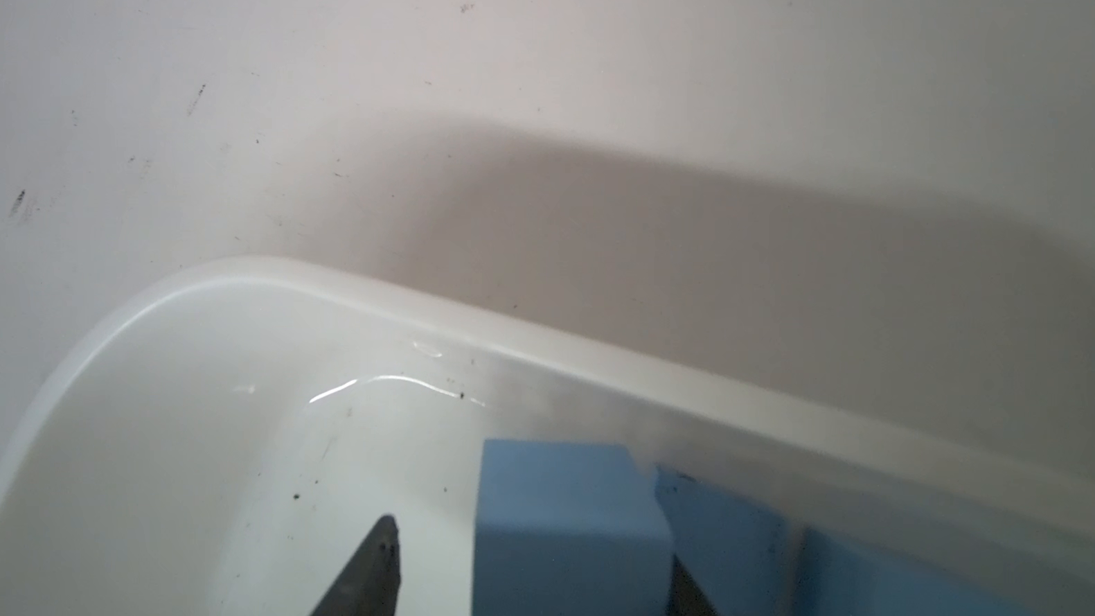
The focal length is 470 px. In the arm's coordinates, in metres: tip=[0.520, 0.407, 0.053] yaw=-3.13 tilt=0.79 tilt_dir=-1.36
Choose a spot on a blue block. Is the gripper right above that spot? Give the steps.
Blue block: pixel (569, 547)
Going straight down, the gripper lands at: (514, 540)
Offset right in the picture: about 0.013 m
Offset up in the picture: about 0.004 m
Picture right, in the arm's axes = (cos(yaw), sin(yaw)) = (cos(-3.13), sin(-3.13)) = (-1.000, -0.012)
Picture up, in the arm's axes = (-sin(yaw), cos(yaw)) = (0.012, -1.000)
Move = offset right * picture right + offset up * picture up = 0.013 * (-1.000, -0.012) + 0.004 * (0.012, -1.000) = (-0.013, -0.004) m
Goal = tip + move = (0.520, 0.407) + (-0.013, -0.004) = (0.507, 0.403) m
Distance to move = sqrt((-0.013)^2 + (-0.004)^2) = 0.014 m
Lined up (within 0.02 m)? 0.014 < 0.02, so yes
